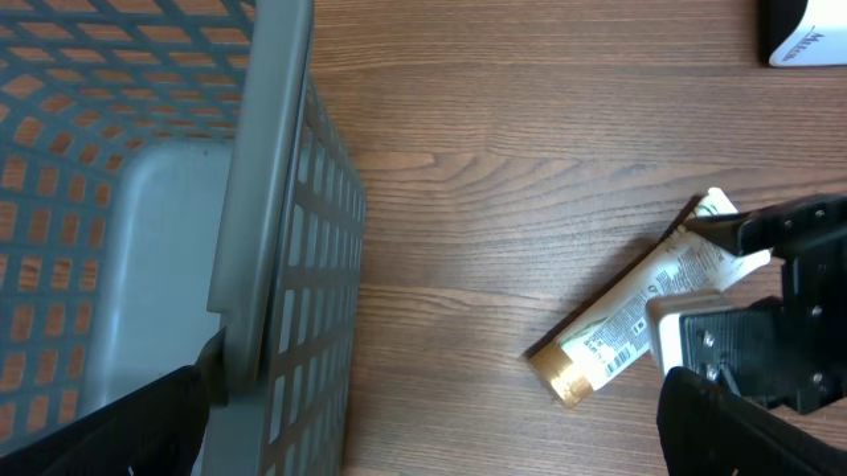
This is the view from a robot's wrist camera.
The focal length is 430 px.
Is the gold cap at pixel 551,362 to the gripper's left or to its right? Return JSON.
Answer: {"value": "right"}
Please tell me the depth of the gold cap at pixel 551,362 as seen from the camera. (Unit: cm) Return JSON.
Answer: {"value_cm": 32.4}
